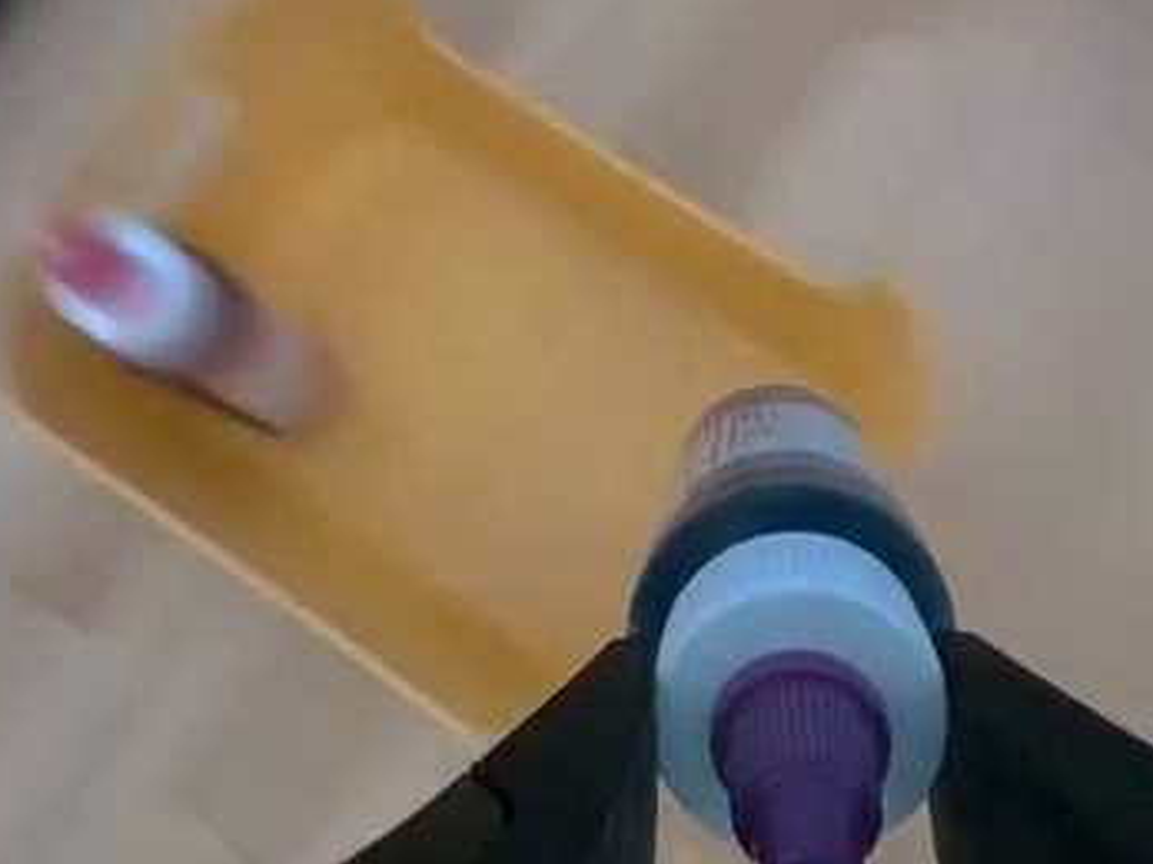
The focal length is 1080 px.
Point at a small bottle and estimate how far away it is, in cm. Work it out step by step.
Location: (134, 287)
Endpoints: (150, 370), (216, 271)
Size in the image = sqrt((216 - 150)**2 + (370 - 271)**2) = 119 px
Real size ~ 2.9 cm
Distance from the camera = focal length * real size / size in the image = 1080 * 2.9 / 119 = 26.3 cm
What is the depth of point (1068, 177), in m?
0.340
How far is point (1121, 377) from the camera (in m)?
0.331
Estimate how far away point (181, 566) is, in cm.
33.2
